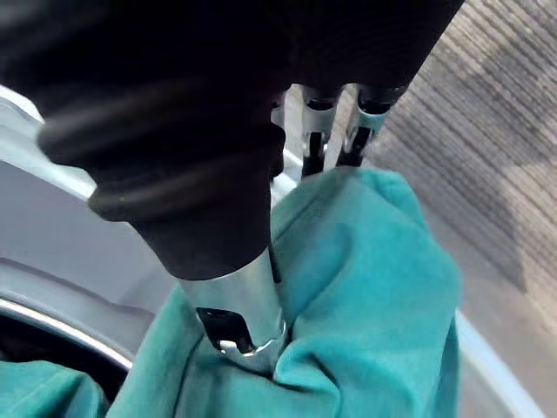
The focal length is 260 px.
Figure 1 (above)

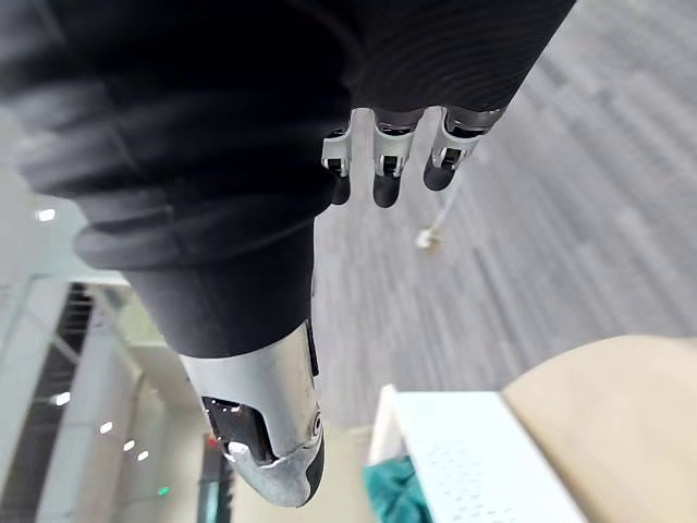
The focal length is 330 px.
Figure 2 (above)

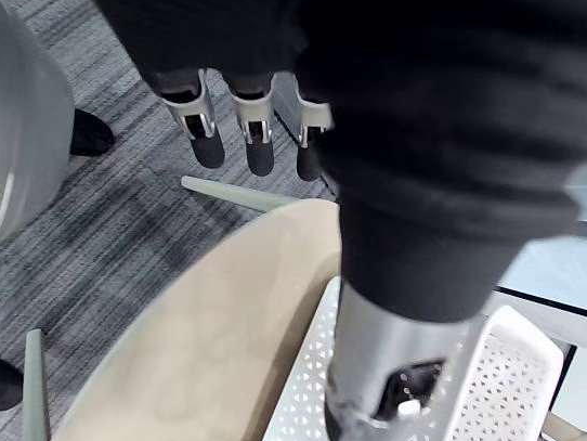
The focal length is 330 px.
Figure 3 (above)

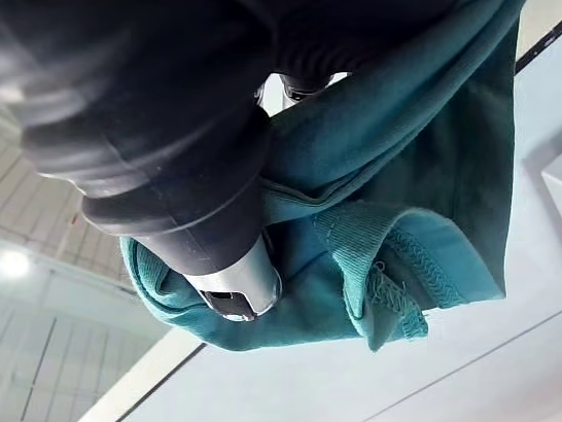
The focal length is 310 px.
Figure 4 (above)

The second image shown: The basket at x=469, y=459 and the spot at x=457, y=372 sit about 837mm from each other.
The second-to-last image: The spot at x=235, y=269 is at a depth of 262mm.
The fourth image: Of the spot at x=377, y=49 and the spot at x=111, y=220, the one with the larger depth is the spot at x=377, y=49.
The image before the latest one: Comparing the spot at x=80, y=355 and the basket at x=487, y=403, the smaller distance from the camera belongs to the basket at x=487, y=403.
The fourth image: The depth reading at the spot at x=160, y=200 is 55mm.
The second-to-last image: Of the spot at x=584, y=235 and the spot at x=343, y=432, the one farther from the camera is the spot at x=584, y=235.
